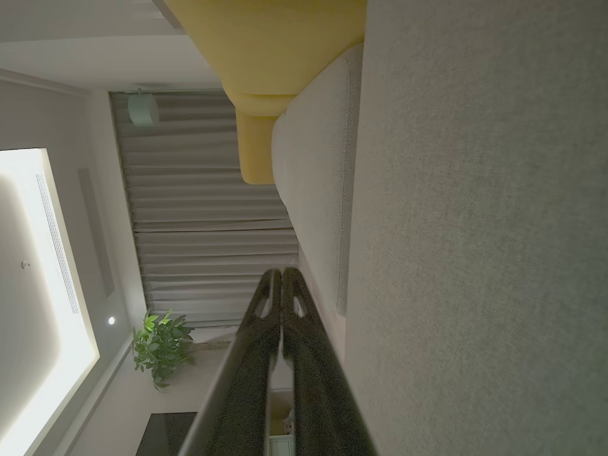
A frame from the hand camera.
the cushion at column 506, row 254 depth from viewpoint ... 0.153 m.
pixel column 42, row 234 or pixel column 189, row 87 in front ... Pixel column 42, row 234.
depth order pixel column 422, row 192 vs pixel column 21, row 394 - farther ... Pixel column 21, row 394.
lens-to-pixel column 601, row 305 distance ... 0.113 m.
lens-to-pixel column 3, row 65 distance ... 1.929 m.
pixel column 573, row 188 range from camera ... 0.124 m.
